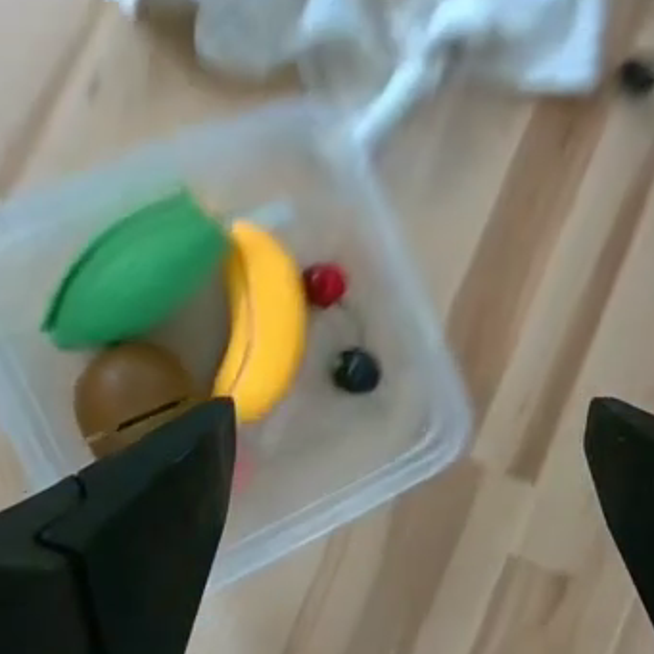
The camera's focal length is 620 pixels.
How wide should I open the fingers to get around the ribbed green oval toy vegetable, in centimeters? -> about 4.4 cm
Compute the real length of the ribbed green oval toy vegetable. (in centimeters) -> about 8.7 cm
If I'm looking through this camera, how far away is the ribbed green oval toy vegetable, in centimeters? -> about 25.8 cm
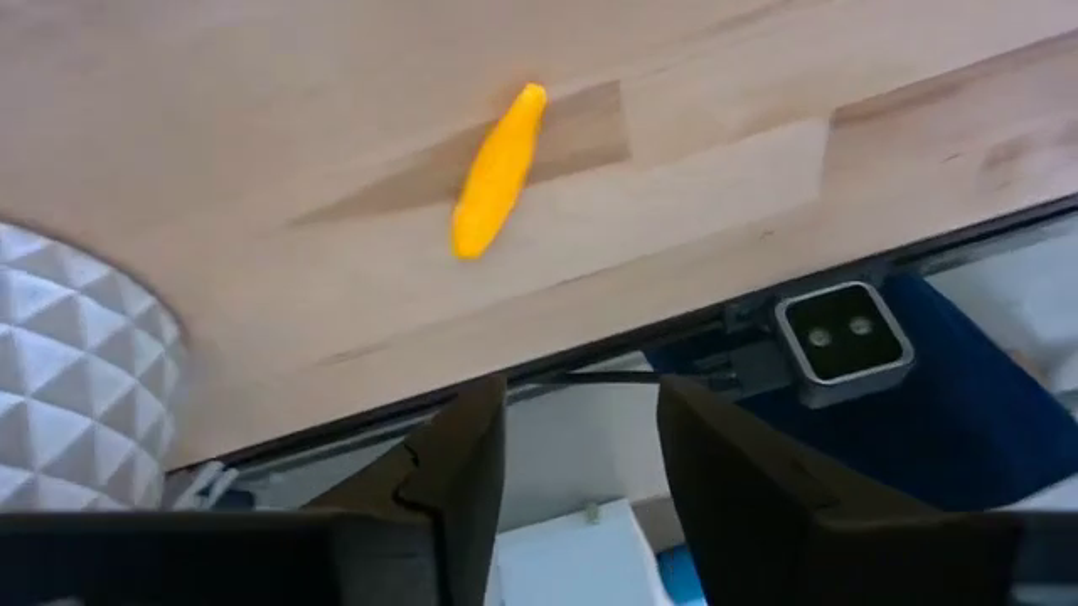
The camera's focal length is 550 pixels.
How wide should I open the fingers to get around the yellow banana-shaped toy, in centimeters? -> about 1.7 cm
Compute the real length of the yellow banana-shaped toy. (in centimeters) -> about 6.2 cm
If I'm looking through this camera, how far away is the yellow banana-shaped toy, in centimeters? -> about 16.8 cm
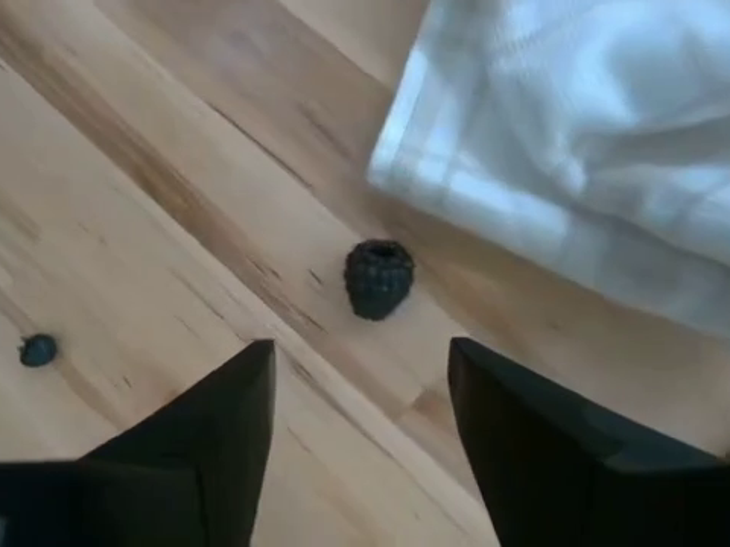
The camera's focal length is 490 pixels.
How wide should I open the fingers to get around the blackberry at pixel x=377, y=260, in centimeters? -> about 2.1 cm
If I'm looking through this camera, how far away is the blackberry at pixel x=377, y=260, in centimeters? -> about 15.4 cm
